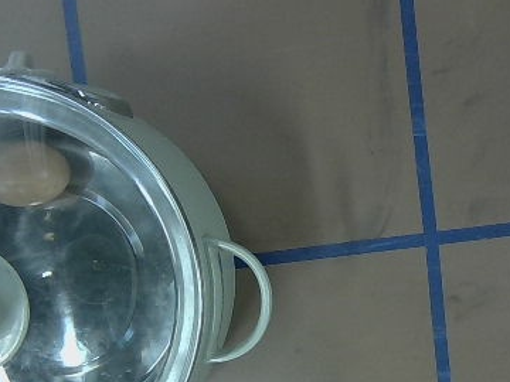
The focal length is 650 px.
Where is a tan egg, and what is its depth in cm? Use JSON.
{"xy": [19, 173], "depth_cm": 41.3}
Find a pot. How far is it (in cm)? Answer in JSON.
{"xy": [38, 253], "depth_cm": 43.8}
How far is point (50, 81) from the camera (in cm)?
37.6
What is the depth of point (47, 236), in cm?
44.1
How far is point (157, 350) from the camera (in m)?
0.419
